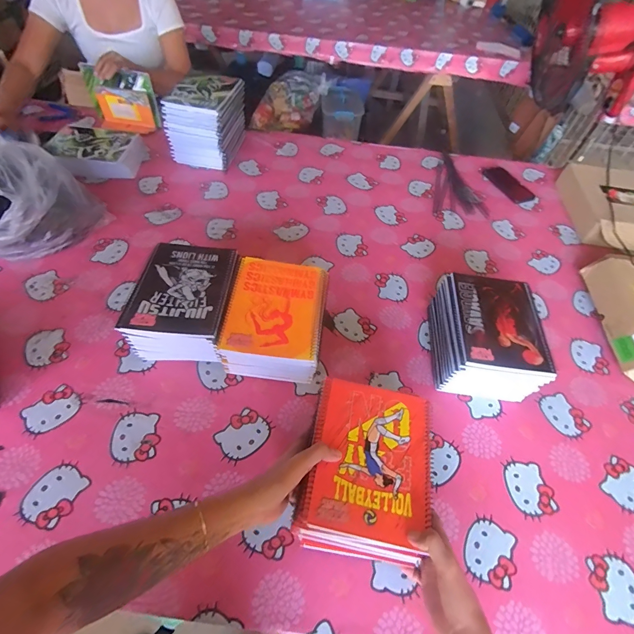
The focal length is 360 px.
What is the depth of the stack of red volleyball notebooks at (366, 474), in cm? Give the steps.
Edge pixels: (384, 389), (351, 556)
Actual size across the view ≈ 23.1 cm
Size in the image = sqrt((384 - 351)^2 + (556 - 389)^2) = 170 px
Depth = focal length * actual size / size in the image = 360 * 23.1 / 170 = 48.9 cm
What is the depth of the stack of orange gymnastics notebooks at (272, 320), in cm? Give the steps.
Edge pixels: (281, 262), (263, 379)
Actual size across the view ≈ 21.2 cm
Size in the image = sqrt((281 - 263)^2 + (379 - 262)^2) = 118 px
Depth = focal length * actual size / size in the image = 360 * 21.2 / 118 = 64.7 cm
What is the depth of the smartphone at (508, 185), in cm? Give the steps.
Edge pixels: (488, 167), (528, 202)
Actual size across the view ≈ 15.9 cm
Size in the image = sqrt((528 - 488)^2 + (202 - 167)^2) = 53 px
Depth = focal length * actual size / size in the image = 360 * 15.9 / 53 = 108.0 cm
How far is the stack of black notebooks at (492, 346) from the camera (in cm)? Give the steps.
Edge pixels: (429, 337), (545, 337)
Actual size across the view ≈ 21.6 cm
Size in the image = 545 - 429 = 116 px
Depth = focal length * actual size / size in the image = 360 * 21.6 / 116 = 67.0 cm
